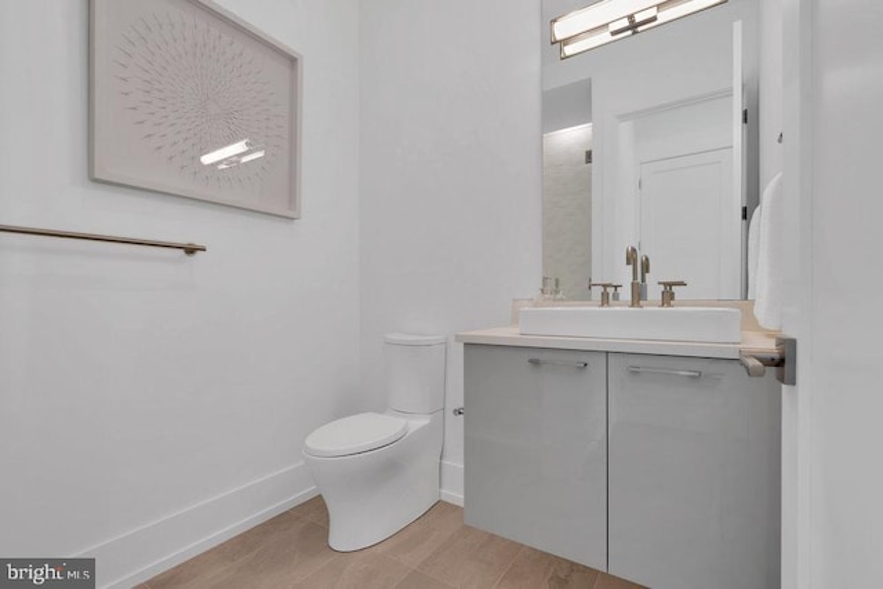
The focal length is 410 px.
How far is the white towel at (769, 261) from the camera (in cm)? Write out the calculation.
Edge pixels: (773, 177), (767, 329)
Physical size ≈ 37.6 cm
Size in pixels = √((773 − 767)² + (329 − 177)²) = 152 px
Depth = focal length × physical size ÷ size in pixels = 410 × 37.6 ÷ 152 = 101.4 cm
